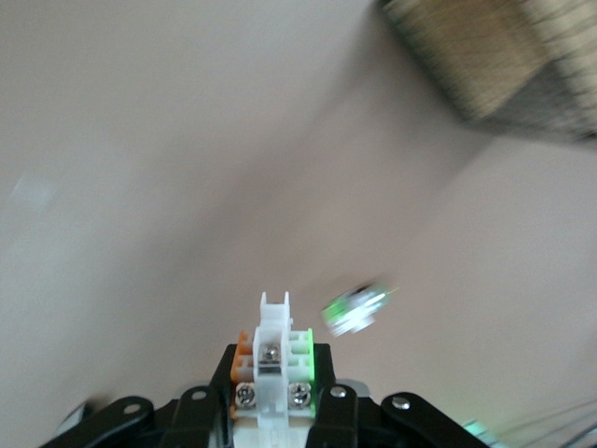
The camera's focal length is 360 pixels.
<question>At what distance from the camera does the rack seen at (x=494, y=55) appear?
A) 5.5 inches B) 11.4 inches C) 49.3 inches D) 23.7 inches</question>
<answer>B) 11.4 inches</answer>
<question>At what distance from the camera does the spot at pixel (x=235, y=110) appear?
A) 13.2 inches B) 22.6 inches C) 7.7 inches D) 4.5 inches</question>
<answer>A) 13.2 inches</answer>
<question>At what distance from the camera does the spot at pixel (x=506, y=351) appear?
A) 69.5 inches B) 37.4 inches C) 20.2 inches</question>
<answer>C) 20.2 inches</answer>
<question>At what distance from the camera does the spot at pixel (x=43, y=150) appear?
A) 3.5 inches B) 8.3 inches C) 5.4 inches D) 12.7 inches</question>
<answer>D) 12.7 inches</answer>
